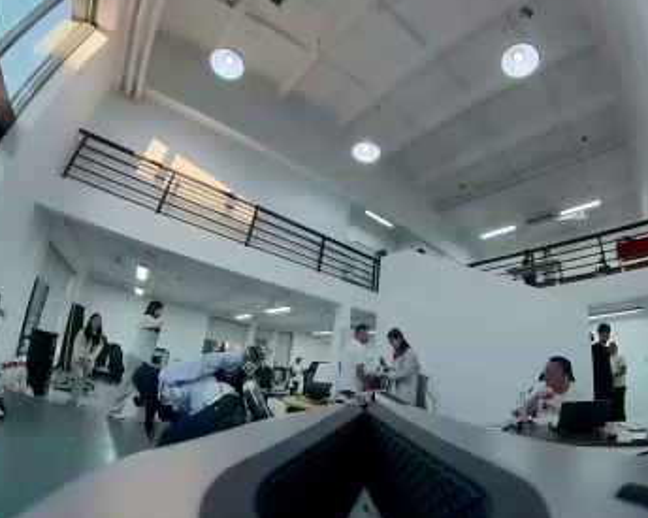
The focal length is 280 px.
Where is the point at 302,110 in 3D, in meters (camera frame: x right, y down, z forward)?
(-0.524, -3.228, 5.868)

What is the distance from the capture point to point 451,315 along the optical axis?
173.86 inches

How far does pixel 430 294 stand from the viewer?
16.038 feet

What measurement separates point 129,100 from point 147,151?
3.428ft

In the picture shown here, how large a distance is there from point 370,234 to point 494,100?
424.0cm

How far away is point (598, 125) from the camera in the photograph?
425.9 cm

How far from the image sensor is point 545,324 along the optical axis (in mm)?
3214

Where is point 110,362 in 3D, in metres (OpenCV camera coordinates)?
(-5.581, 2.592, 6.394)

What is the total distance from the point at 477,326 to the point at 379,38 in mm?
5193

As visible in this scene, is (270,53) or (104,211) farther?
(270,53)

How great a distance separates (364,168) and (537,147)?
424.1 cm

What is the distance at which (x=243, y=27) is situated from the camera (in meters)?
4.23

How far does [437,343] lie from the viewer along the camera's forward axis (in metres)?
4.44

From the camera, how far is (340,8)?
151.04 inches

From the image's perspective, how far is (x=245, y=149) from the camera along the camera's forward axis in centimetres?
532.9

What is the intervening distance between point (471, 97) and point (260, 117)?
13.752 feet

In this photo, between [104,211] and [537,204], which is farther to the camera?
[537,204]

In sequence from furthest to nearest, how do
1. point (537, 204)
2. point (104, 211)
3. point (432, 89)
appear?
point (537, 204) > point (432, 89) > point (104, 211)

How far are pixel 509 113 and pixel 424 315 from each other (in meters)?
4.65

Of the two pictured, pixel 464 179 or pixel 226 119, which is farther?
pixel 464 179

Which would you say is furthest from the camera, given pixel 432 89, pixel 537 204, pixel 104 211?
pixel 537 204

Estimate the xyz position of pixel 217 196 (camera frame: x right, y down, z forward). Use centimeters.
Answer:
(-183.9, -106.7, 481.8)

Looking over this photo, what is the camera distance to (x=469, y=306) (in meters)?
4.20
